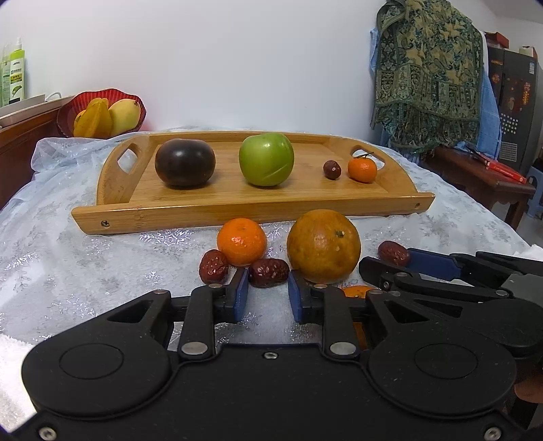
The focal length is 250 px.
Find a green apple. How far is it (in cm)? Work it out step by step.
Location: (266, 155)
Edge pixels: (239, 164), (293, 155)
Size in pixels = √((293 − 239)² + (164 − 155)²) = 55 px
Actual size ≈ 5.7 cm
Distance from the camera = focal length × actual size / size in pixels = 250 × 5.7 / 55 = 25.9 cm
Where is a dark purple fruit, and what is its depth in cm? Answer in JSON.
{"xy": [183, 163], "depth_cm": 23.8}
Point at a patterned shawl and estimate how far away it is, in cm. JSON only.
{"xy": [428, 74], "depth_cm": 64.9}
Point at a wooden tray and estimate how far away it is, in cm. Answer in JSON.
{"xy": [155, 204], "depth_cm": 18.9}
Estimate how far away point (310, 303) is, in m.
0.103
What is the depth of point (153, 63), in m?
0.550
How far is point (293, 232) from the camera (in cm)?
17.4
